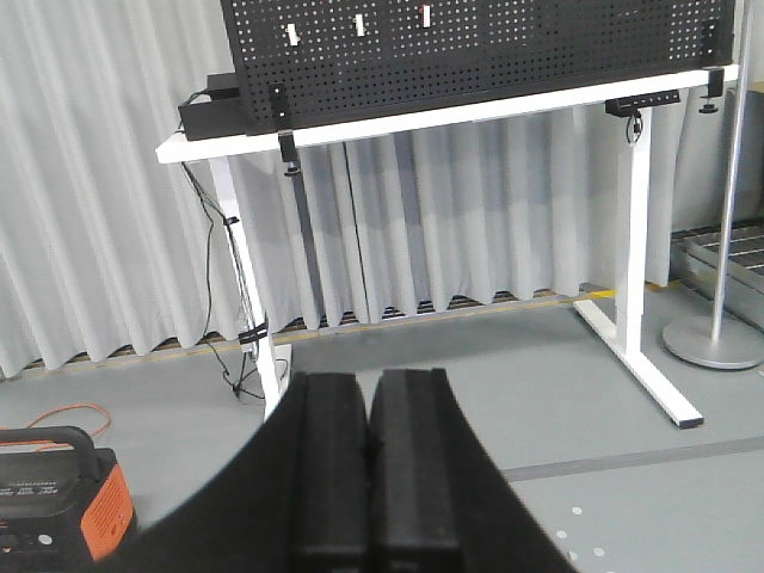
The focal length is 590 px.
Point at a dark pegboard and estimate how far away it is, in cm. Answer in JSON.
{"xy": [484, 50], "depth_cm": 114.4}
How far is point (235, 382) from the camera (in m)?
1.86
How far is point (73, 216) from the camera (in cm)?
193.3
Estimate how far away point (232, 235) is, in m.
1.47
